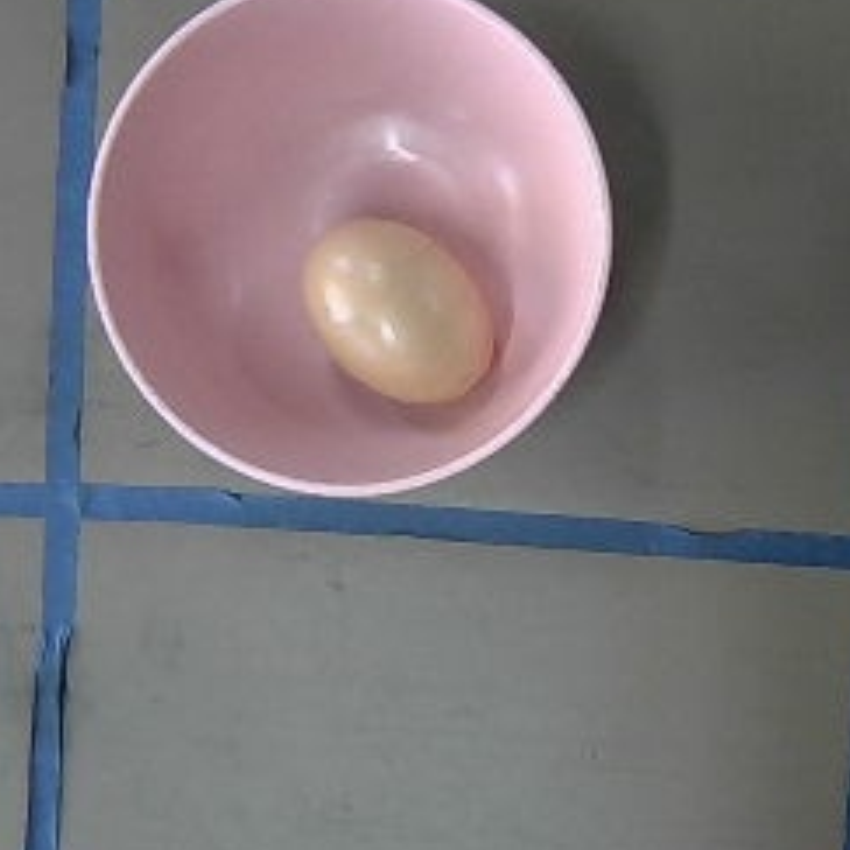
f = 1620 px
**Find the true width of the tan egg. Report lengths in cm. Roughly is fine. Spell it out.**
Six centimetres

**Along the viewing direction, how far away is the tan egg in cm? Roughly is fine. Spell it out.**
Forty-three centimetres

